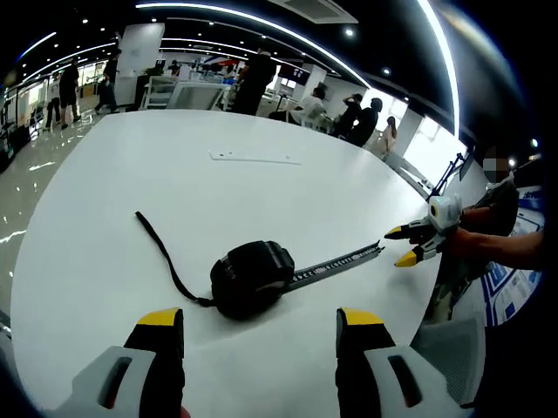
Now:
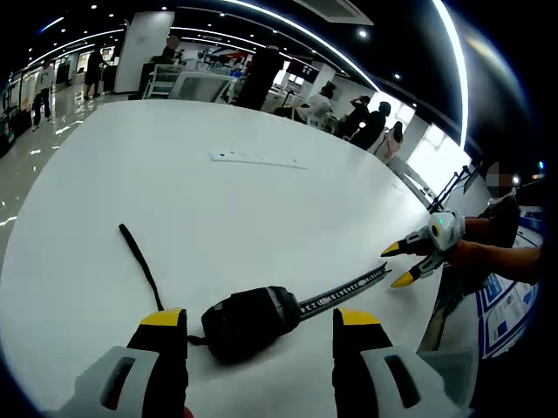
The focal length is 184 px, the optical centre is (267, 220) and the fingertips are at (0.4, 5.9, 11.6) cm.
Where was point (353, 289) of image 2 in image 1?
[347, 262]
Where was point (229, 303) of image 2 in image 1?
[234, 255]
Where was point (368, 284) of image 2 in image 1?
[362, 258]
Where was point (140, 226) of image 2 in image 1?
[154, 216]
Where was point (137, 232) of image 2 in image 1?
[151, 219]
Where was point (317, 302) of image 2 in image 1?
[314, 271]
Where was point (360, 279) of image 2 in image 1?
[354, 254]
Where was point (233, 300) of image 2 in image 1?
[237, 253]
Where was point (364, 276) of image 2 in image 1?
[357, 251]
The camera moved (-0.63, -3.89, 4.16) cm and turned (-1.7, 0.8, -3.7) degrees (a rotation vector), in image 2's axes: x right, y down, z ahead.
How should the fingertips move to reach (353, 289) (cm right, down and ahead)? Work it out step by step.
Same point in image 1: (347, 262)
Lens distortion: too large to triangulate
Estimated depth ≈ 26.2 cm
Right of the camera ≈ 14.0 cm
Down from the camera ≈ 11.3 cm
From the fingertips = (right, down, depth) − fingertips = (14.0, 11.3, 26.2) − (0.4, 5.9, 11.6) = (13.6, 5.4, 14.6) cm
Between the fingers? no
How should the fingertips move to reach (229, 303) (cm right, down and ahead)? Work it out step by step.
Same point in image 1: (234, 255)
Lens distortion: too large to triangulate
Estimated depth ≈ 12.3 cm
Right of the camera ≈ -2.8 cm
Down from the camera ≈ 6.1 cm
From the fingertips = (right, down, depth) − fingertips = (-2.8, 6.1, 12.3) − (0.4, 5.9, 11.6) = (-3.2, 0.2, 0.7) cm
Between the fingers? maybe
